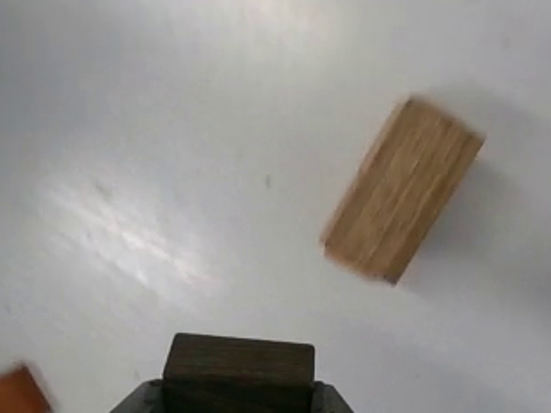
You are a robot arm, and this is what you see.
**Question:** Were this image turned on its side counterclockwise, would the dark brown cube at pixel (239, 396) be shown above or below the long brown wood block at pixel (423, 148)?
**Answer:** Below.

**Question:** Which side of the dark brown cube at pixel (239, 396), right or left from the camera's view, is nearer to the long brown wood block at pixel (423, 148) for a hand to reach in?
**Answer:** Right.

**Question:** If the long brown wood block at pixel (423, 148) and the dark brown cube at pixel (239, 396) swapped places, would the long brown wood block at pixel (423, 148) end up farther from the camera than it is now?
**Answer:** No.

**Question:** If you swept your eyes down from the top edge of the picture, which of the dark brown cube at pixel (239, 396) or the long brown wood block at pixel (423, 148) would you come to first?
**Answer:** The long brown wood block.

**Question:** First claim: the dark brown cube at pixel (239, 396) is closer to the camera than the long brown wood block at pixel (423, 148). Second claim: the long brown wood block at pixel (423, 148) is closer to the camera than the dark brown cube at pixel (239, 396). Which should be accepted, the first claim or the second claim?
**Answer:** The first claim.

